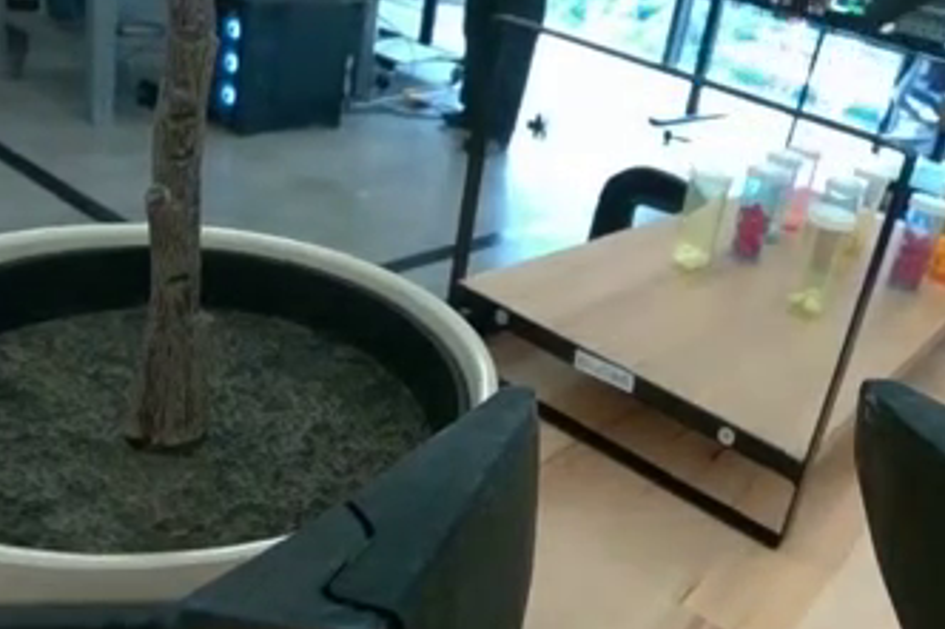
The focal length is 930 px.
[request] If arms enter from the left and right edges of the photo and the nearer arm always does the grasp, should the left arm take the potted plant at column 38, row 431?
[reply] Yes
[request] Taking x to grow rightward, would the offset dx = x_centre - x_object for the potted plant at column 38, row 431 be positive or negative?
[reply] Positive
